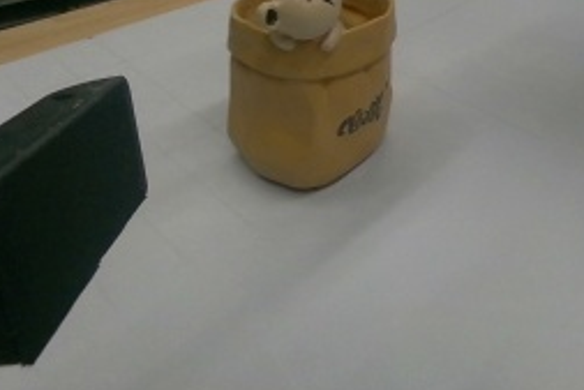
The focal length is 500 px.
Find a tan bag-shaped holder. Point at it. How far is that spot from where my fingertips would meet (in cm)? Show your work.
Where the fingertips would meet: at (385, 106), depth ~ 10.8 cm
Tan bag-shaped holder: at (310, 93), depth ~ 20.8 cm
Ahead = object depth - fingertip depth = 20.8 - 10.8 = 10.0 cm
Right of the fingertips ~ -2.7 cm
Down from the fingertips ~ -1.0 cm
Total distance = sqrt(ahead**2 + right**2 + down**2) = sqrt(10.0**2 + (-2.7)**2 + (-1.0)**2) = 10.4 cm
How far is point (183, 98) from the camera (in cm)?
29.9
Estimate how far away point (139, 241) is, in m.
0.212
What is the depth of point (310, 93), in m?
0.208
